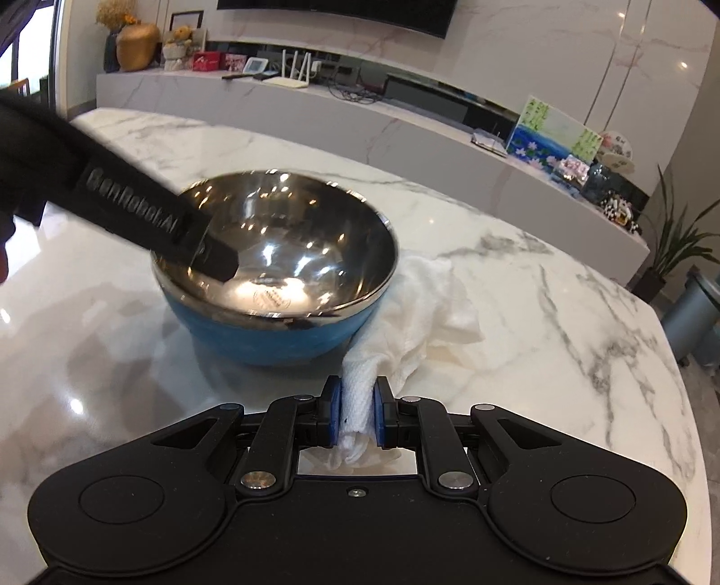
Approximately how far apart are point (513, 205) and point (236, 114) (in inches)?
51.53

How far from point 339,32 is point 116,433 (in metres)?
1.691

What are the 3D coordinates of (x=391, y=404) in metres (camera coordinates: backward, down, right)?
(-0.106, 0.033, 0.011)

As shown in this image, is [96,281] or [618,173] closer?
[96,281]

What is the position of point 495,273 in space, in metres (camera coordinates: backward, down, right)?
(-0.319, -0.030, 0.138)

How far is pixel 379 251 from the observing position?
0.557 feet

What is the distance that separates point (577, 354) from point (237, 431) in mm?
297

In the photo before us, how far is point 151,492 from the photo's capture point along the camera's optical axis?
46 millimetres

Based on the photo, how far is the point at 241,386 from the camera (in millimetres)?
173

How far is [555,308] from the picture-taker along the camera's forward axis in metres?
0.306

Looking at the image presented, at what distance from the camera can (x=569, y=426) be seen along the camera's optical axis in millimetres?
203

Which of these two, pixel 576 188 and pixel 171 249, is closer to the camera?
pixel 171 249

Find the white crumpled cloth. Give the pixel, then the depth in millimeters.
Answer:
(407, 315), 156 millimeters

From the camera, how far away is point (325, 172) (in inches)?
15.36

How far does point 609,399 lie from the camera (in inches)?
9.08

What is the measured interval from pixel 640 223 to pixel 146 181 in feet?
6.013

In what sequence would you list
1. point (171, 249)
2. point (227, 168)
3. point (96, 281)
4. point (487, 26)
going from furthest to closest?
point (487, 26), point (227, 168), point (96, 281), point (171, 249)

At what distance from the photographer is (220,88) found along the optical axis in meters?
1.275
